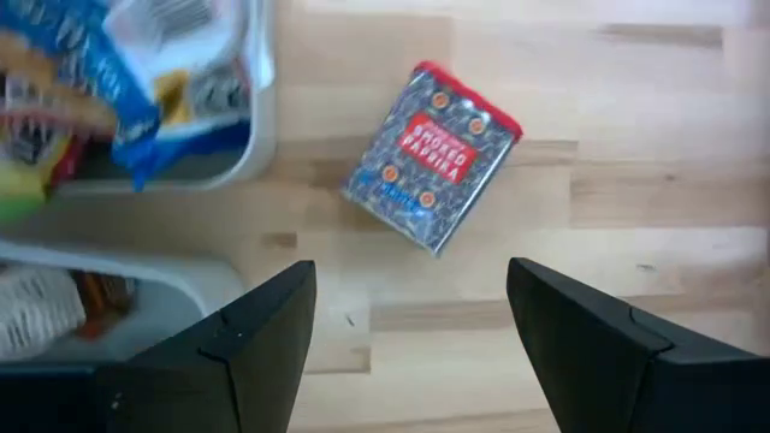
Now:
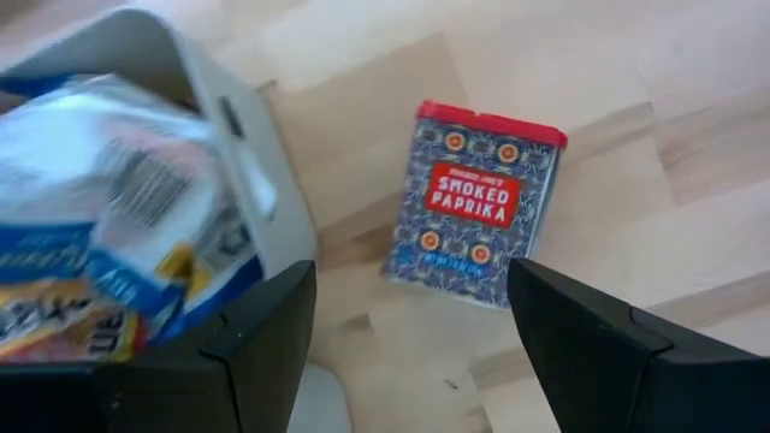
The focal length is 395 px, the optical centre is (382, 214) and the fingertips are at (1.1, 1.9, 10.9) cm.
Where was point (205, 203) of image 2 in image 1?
[216, 48]
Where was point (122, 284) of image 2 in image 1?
[113, 79]
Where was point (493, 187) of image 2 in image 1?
[456, 149]
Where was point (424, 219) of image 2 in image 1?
[391, 154]
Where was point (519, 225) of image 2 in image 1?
[464, 186]
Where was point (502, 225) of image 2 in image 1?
[452, 182]
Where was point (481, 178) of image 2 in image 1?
[449, 138]
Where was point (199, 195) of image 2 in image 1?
[216, 36]
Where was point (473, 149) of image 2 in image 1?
[451, 113]
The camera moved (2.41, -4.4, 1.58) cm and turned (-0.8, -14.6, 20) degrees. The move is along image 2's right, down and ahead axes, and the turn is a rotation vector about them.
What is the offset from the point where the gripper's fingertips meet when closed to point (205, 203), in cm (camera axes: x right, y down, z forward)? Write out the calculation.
Same point in image 1: (216, 48)
Lens distortion: small
With the camera's turn undone = (216, 48) rotated by (0.8, 14.6, -20) degrees = (280, 101)
Parallax in y = 101 − 203 = -102 px
Pixels from centre = 101 − 214 = -113 px
Depth = (focal length × move down − pixels from centre × move ahead) ÷ parallax = (395 × (-4.4) − (-113) × 1.58) ÷ (-102) = (-1738 − (-178.54)) ÷ (-102) = -1559.46 ÷ (-102) = 15.3 cm
Right of the camera = (x − centre x) × depth ÷ focal length = (205 − 382) × 15.3 ÷ 395 = -6.9 cm
Down from the camera = (y − centre y) × depth ÷ focal length = (203 − 214) × 15.3 ÷ 395 = -0.4 cm
From the fingertips = (right, down, depth) − fingertips = (-6.9, -0.4, 15.3) − (1.1, 1.9, 10.9) = (-8.0, -2.3, 4.4) cm
Between the fingers? no
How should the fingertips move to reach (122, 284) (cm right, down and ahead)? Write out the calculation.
Same point in image 1: (113, 79)
Lens distortion: small
With the camera's turn undone = (113, 79) rotated by (0.8, 14.6, -20) degrees = (213, 163)
Parallax in y = 163 − 284 = -121 px
Pixels from centre = 163 − 214 = -51 px
Depth = (focal length × move down − pixels from centre × move ahead) ÷ parallax = (395 × (-4.4) − (-51) × 1.58) ÷ (-121) = (-1738 − (-80.58)) ÷ (-121) = -1657.42 ÷ (-121) = 13.7 cm
Right of the camera ≈ -9.2 cm
Down from the camera ≈ 2.5 cm
From the fingertips = (right, down, depth) − fingertips = (-9.2, 2.5, 13.7) − (1.1, 1.9, 10.9) = (-10.3, 0.6, 2.8) cm
Between the fingers? no
